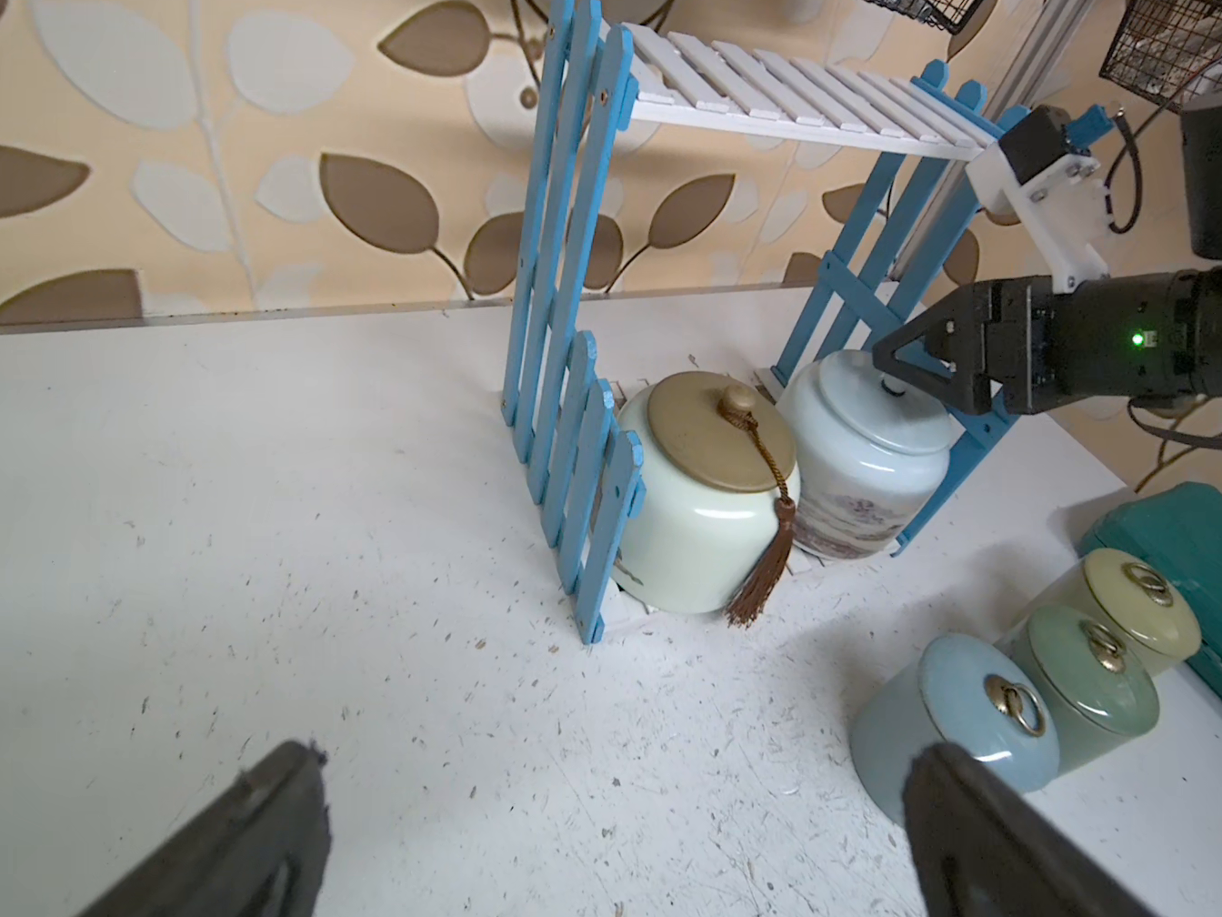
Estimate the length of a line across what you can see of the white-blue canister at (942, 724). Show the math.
True span ≈ 10.9 cm
Endpoints: (850, 747), (1041, 700)
Span in the image = √((1041 - 850)² + (747 - 700)²) = 197 px
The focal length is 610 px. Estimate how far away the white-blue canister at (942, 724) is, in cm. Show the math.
Depth = focal length × true span / span in the image = 610 × 10.9 / 197 = 33.8 cm
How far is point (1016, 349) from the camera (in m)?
0.33
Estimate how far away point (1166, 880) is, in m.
0.38
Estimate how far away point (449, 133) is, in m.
0.52
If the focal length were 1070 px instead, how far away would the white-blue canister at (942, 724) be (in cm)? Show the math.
Depth = focal length × true span / span in the image = 1070 × 10.9 / 197 = 59.2 cm
